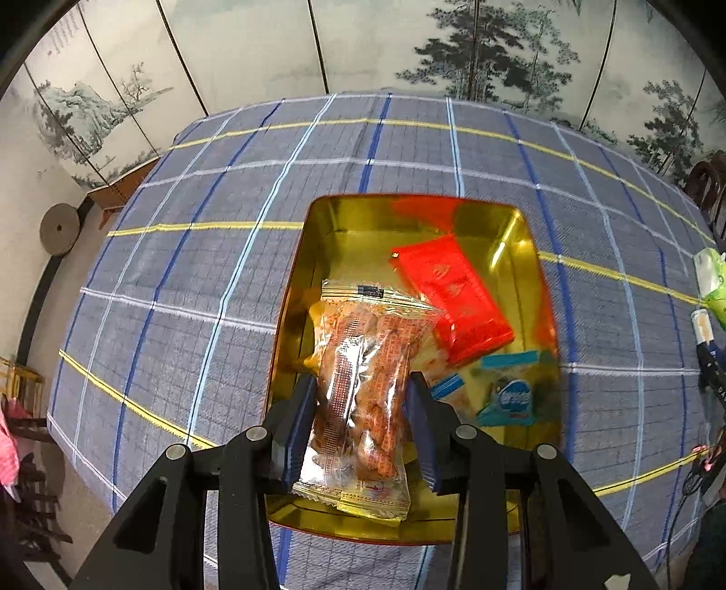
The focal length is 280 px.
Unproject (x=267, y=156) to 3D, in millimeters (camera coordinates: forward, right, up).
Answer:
(329, -130, 210)

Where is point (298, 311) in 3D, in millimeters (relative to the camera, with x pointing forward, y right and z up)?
(192, -44, -2)

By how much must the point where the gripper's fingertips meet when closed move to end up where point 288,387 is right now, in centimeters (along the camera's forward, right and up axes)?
(4.6, -4.8, -1.7)

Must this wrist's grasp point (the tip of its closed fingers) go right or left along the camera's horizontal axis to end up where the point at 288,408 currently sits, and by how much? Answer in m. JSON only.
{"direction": "left", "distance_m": 0.024}

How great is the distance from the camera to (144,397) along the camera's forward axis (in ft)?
0.667

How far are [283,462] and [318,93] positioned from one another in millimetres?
1094

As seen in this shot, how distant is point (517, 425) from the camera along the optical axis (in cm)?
16.8

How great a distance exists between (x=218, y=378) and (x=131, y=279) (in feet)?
0.684

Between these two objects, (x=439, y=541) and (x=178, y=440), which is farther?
(x=178, y=440)

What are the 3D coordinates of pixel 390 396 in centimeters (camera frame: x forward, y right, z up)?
(10.6, 1.1, -3.5)

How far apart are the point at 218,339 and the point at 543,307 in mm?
259

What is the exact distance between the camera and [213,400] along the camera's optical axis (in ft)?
0.655

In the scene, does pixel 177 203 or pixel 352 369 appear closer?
pixel 352 369

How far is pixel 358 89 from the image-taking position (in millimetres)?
749

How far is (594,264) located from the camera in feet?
0.713

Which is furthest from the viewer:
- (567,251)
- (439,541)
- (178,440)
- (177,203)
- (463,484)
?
(177,203)

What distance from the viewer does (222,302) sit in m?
0.237

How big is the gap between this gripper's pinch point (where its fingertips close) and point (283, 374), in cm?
6.3

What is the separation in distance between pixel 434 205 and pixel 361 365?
0.516 ft

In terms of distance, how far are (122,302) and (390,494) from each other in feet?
1.180

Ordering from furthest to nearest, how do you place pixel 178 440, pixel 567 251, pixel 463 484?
1. pixel 567 251
2. pixel 178 440
3. pixel 463 484

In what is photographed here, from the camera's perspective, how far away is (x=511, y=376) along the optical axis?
0.166m

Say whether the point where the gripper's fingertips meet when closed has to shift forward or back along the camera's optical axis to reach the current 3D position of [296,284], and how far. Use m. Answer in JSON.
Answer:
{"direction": "forward", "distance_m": 0.057}

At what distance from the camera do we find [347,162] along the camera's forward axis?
0.993 ft

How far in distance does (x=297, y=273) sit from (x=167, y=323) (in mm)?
165

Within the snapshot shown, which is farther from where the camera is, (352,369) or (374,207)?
(374,207)

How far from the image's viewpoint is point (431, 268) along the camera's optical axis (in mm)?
212
